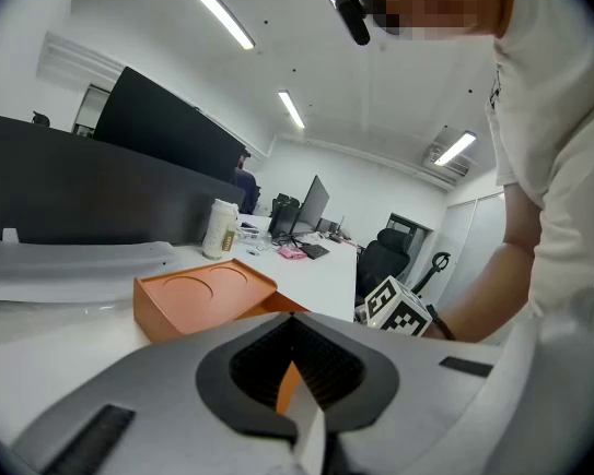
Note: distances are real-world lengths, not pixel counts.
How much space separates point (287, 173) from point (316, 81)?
2380mm

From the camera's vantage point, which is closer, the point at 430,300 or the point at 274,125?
the point at 430,300

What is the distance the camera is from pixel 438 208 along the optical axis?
3257 mm

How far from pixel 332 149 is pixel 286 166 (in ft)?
4.38

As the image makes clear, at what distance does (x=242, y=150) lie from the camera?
2.461ft

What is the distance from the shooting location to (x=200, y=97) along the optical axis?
7.383 feet

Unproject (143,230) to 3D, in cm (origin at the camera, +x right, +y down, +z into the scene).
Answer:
(-42.6, -1.3, 35.8)

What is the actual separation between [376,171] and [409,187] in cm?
88.3

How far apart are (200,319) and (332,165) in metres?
4.39

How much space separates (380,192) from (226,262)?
13.472 feet

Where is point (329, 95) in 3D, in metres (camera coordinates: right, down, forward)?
(0.701, -2.907, 2.689)

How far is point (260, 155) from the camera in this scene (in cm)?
420.3

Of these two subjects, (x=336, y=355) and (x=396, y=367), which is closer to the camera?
(x=396, y=367)

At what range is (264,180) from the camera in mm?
4560

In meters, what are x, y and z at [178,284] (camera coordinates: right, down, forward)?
(-0.199, 0.082, 0.239)

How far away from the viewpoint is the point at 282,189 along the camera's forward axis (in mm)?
4386

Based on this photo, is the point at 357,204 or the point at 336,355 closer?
the point at 336,355

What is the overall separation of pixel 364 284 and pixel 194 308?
4.149ft

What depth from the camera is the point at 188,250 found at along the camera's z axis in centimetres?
49.6

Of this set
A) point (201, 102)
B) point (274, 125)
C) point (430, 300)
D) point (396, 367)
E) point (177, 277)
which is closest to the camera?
point (396, 367)

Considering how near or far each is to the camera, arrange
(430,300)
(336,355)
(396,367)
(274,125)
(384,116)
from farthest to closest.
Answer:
1. (274,125)
2. (430,300)
3. (384,116)
4. (336,355)
5. (396,367)

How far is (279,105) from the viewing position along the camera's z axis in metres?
3.43

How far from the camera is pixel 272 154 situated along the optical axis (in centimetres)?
444.8
